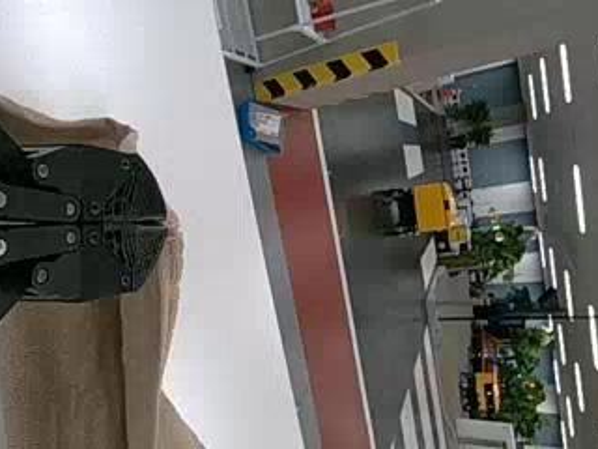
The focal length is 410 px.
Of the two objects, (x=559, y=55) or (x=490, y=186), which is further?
(x=490, y=186)

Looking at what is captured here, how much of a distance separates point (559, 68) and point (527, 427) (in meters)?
7.676

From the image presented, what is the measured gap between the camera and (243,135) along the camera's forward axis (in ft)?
6.778

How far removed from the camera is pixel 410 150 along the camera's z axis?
7088 millimetres

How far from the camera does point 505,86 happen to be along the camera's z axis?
523.77 inches

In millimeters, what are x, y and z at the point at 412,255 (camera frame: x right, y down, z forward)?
(1682, 459, 6021)

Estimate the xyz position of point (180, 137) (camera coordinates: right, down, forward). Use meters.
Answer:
(-0.131, -0.096, 0.446)

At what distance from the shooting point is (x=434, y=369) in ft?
20.601

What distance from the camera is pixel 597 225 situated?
662.7cm

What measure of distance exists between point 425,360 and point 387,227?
2.275 m

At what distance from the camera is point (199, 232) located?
0.457 meters

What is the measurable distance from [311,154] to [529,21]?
1566 mm

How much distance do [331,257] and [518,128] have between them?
1300.6 centimetres

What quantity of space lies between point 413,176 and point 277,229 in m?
5.342

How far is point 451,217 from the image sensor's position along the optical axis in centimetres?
459.4

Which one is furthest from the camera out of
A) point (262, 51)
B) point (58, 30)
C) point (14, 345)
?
point (262, 51)

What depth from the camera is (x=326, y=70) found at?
2.062 meters

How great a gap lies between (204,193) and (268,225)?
174.6cm

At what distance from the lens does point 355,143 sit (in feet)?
13.414

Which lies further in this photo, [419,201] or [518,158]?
[518,158]

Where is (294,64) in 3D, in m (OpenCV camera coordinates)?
(-0.024, -0.833, 2.100)

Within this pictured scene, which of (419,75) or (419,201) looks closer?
(419,75)

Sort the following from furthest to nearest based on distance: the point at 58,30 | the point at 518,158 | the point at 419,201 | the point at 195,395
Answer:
the point at 518,158, the point at 419,201, the point at 195,395, the point at 58,30
